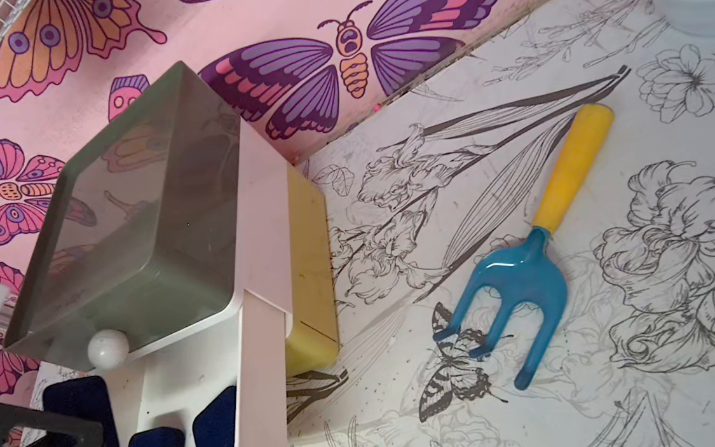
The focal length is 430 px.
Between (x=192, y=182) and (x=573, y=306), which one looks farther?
(x=573, y=306)

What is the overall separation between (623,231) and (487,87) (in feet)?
0.63

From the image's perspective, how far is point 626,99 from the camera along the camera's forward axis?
381 millimetres

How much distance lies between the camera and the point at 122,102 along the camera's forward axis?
1.648 ft

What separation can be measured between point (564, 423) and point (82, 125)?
587mm

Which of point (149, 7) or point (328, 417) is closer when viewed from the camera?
point (328, 417)

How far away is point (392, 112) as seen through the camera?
0.52 metres

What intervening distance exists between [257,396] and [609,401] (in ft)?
0.75

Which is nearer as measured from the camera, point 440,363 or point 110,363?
point 110,363

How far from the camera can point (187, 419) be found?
36.3 centimetres

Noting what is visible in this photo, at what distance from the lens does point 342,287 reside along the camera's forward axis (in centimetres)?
44.1

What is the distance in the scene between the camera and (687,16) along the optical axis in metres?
0.36

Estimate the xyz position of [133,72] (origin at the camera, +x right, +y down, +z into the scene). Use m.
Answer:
(-0.263, -0.164, 0.478)

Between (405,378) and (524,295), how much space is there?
0.371ft

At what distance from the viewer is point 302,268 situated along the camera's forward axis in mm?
404

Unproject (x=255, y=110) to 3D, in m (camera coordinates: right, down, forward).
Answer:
(-0.133, -0.134, 0.543)

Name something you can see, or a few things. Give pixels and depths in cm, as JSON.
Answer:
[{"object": "yellow handle", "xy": [574, 169], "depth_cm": 35.6}]

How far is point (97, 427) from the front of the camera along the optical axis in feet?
0.83
